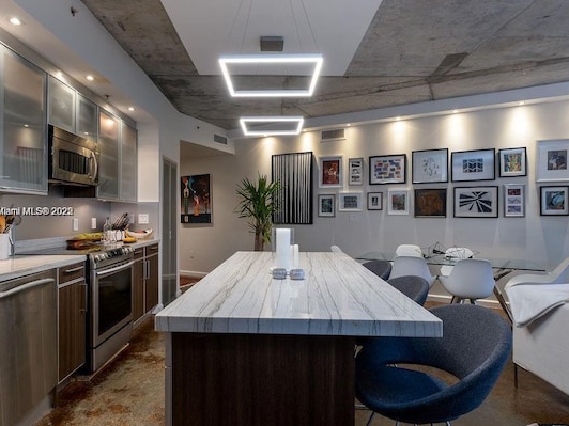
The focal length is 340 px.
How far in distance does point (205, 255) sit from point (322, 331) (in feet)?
19.9

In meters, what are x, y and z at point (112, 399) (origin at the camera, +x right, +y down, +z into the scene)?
(-1.21, 1.32, 2.34)

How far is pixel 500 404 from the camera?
2.38 meters

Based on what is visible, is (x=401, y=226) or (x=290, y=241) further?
(x=401, y=226)

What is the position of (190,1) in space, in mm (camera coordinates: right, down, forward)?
(-708, -1599, 2516)

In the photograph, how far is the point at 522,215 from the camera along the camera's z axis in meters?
4.64

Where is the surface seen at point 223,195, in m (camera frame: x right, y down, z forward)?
(-1.23, -0.34, 6.66)

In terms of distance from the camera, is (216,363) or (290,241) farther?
(290,241)

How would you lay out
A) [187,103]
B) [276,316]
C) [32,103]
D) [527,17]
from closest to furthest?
[276,316] < [32,103] < [527,17] < [187,103]

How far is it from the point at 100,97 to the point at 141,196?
1.37 m

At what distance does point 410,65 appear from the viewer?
382 centimetres

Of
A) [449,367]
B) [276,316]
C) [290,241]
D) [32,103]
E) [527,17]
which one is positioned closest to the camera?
[276,316]

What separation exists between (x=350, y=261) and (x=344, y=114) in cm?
374

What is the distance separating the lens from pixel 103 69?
291cm

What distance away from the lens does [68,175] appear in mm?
2750

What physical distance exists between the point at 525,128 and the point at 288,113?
3.39m

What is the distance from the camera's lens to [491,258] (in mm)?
4318

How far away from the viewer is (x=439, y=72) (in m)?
4.03

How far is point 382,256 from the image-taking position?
4.25 m

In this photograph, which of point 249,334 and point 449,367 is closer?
point 249,334

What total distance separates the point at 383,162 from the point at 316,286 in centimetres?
429

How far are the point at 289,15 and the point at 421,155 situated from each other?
3.30 m

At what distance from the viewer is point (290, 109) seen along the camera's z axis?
539 centimetres
